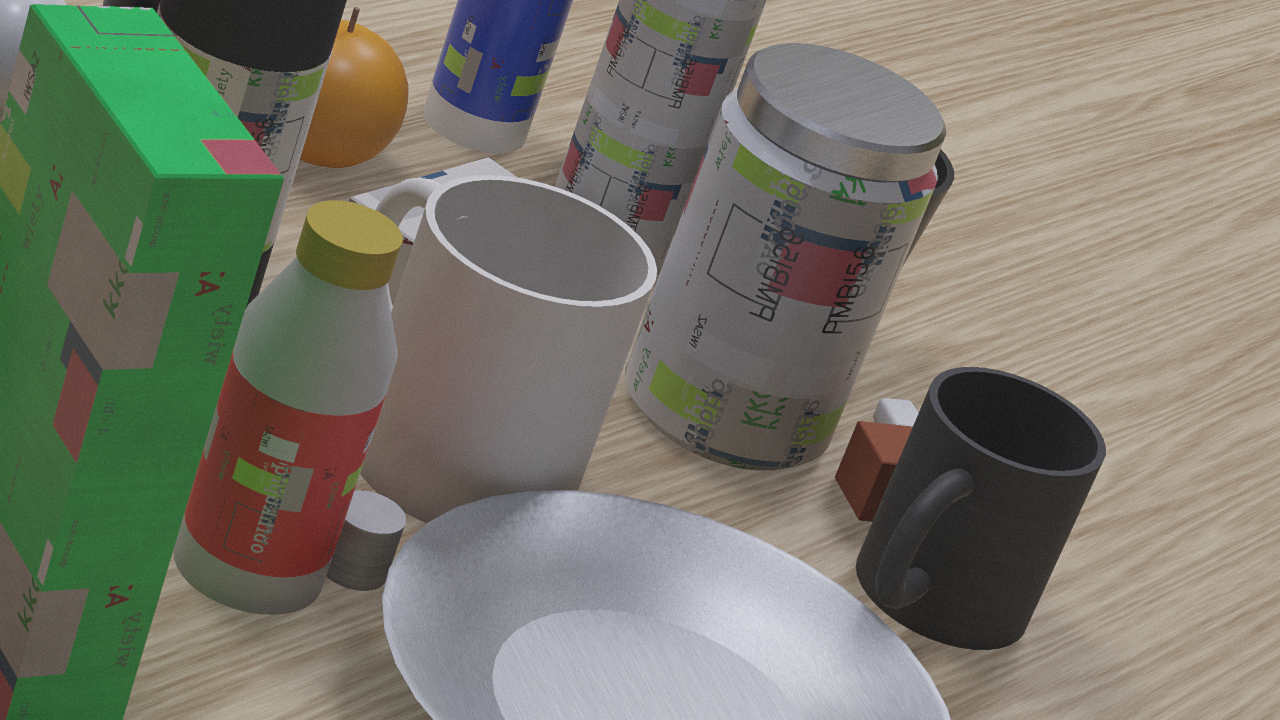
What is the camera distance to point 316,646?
104.4 cm

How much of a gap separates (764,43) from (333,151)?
324 mm

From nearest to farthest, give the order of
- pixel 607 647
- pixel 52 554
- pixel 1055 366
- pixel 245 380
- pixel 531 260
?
pixel 52 554 < pixel 245 380 < pixel 607 647 < pixel 531 260 < pixel 1055 366

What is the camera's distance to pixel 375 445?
112.6cm

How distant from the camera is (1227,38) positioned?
1746 mm

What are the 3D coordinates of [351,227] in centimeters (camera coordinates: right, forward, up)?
(-8.7, 100.5, 4.0)

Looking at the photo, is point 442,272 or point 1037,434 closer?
point 442,272

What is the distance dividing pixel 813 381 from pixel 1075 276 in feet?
0.92

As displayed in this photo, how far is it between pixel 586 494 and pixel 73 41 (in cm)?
29.4

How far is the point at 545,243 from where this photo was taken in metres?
1.15

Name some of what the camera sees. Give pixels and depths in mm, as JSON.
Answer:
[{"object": "jar", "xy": [785, 256], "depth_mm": 1166}, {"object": "mug", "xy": [978, 508], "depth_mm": 1133}]

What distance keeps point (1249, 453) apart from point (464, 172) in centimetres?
34.2

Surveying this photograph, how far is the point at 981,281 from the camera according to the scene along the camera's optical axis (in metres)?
1.41

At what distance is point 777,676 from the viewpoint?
1.10m

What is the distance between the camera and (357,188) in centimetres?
130.7

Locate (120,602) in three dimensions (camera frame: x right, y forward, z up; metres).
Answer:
(-0.146, 0.934, -0.068)

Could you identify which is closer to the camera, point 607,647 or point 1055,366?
point 607,647

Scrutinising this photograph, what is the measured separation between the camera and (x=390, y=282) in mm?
1238
